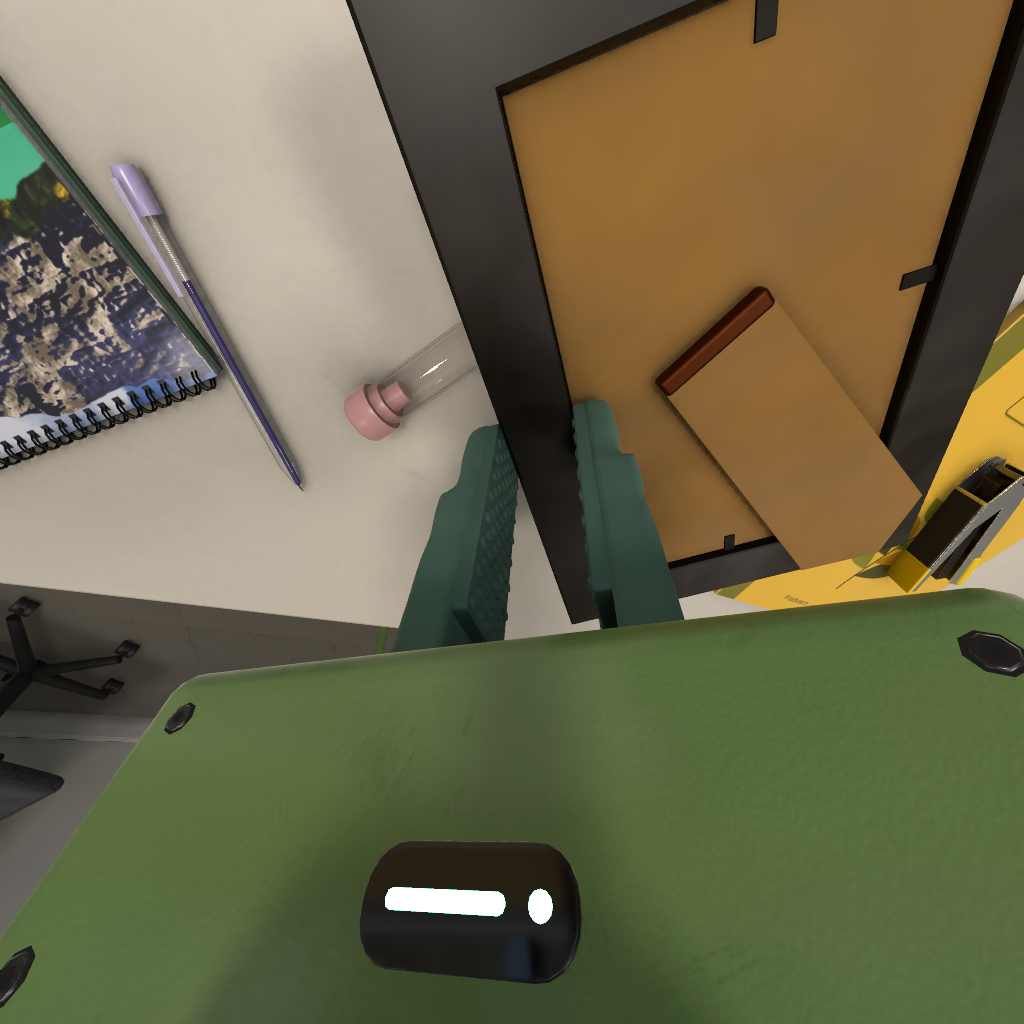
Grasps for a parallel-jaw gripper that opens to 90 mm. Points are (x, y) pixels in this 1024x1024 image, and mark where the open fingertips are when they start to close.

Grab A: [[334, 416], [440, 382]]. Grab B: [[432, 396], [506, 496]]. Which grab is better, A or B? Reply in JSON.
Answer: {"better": "A", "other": "finger_hits_object"}

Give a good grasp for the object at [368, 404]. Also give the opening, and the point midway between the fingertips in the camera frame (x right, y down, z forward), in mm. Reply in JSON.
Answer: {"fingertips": [[330, 370], [434, 422]], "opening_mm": 52, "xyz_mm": [-61, -55, 195]}

